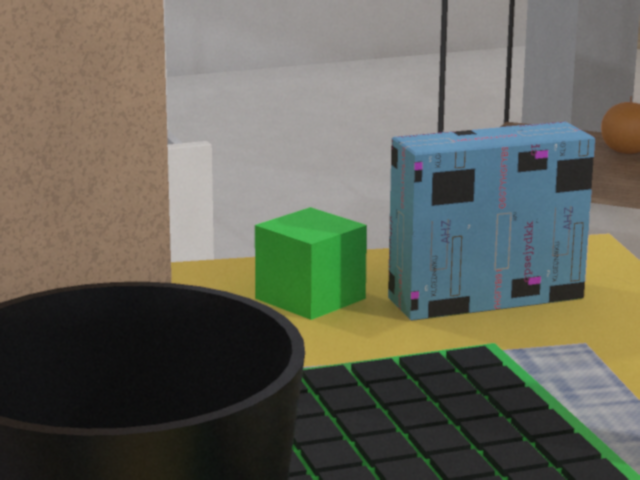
Guess how far the block at pixel (x=310, y=262) is from the lens.
1) 15 cm 2) 31 cm 3) 64 cm 4) 7 cm
Answer: 3) 64 cm
In terms of depth, which comes first from the camera: the box at pixel (x=489, y=218) or point (x=108, y=2)?
1) point (x=108, y=2) 2) the box at pixel (x=489, y=218)
Answer: 1) point (x=108, y=2)
Point (x=6, y=139) — depth?
1) 83 cm 2) 39 cm 3) 18 cm 4) 8 cm
Answer: 2) 39 cm
Looking at this photo, what's the depth of point (x=184, y=331)?
1) 40 cm 2) 122 cm 3) 69 cm 4) 23 cm
Answer: 1) 40 cm
How much larger is the depth of point (x=287, y=209) than that of point (x=442, y=115)?
1) 80 cm 2) 48 cm
Answer: 1) 80 cm
Please tell me the depth of point (x=571, y=135) as seen from the camera.
1) 93 cm 2) 32 cm 3) 65 cm 4) 46 cm
Answer: 3) 65 cm
